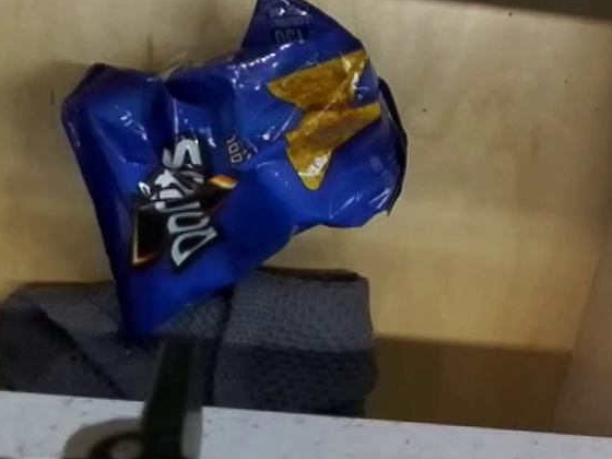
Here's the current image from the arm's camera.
How far into the scene is the blue bag at (247, 161), counting from the camera, in cm? Format: JSON -> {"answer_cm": 29.4}
How far away does pixel (497, 62) sit from the point where this was shot, in cm? Format: JSON -> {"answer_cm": 34.8}
Let me know the depth of pixel (287, 66). Report lengths in cm. Format: JSON -> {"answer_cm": 29.2}
